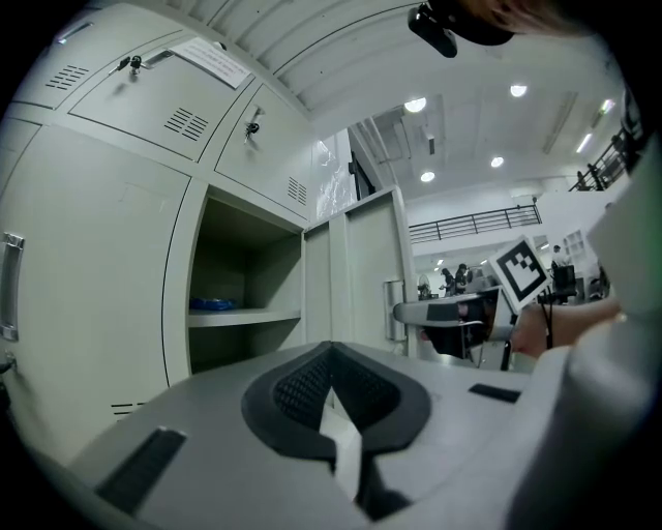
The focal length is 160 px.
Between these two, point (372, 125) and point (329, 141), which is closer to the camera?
point (329, 141)

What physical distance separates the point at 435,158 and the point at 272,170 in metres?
6.09

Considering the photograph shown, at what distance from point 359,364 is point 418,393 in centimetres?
3.6

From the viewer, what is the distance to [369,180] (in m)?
4.72

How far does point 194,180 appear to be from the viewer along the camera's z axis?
183 millimetres

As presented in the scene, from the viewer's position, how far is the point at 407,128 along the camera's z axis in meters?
3.19

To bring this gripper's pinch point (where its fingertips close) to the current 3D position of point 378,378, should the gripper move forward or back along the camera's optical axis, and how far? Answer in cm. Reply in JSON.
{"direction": "back", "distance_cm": 4.5}

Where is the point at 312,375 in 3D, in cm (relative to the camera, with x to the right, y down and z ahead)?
(-1.0, 6.6, 8.2)

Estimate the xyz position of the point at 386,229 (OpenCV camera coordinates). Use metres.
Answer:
(0.099, -0.061, 0.259)

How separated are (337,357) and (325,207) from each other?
59.5 centimetres

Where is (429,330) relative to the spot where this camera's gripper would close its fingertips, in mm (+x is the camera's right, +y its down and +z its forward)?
(135, 41, 80)

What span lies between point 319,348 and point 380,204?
25.5 centimetres

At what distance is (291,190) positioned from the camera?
14.74 inches

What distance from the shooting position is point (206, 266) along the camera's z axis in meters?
0.50

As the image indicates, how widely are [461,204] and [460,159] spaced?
1.67 meters

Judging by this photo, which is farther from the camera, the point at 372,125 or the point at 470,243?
the point at 470,243

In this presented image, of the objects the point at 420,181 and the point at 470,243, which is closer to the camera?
the point at 470,243

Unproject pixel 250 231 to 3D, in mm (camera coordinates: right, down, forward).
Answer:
(-221, -94, 414)

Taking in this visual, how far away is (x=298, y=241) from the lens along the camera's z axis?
0.47 meters

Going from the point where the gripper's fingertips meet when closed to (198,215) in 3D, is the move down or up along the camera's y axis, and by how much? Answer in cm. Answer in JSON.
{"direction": "up", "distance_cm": 12.6}

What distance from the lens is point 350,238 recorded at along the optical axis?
1.019 ft

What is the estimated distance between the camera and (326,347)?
0.10m

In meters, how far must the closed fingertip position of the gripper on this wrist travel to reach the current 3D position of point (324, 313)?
0.23

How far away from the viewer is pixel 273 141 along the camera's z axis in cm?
33.4

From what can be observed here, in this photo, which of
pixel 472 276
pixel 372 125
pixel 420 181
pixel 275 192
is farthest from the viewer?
pixel 420 181

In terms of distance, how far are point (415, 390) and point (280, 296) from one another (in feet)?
1.56

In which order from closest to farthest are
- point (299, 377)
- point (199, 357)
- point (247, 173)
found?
1. point (299, 377)
2. point (247, 173)
3. point (199, 357)
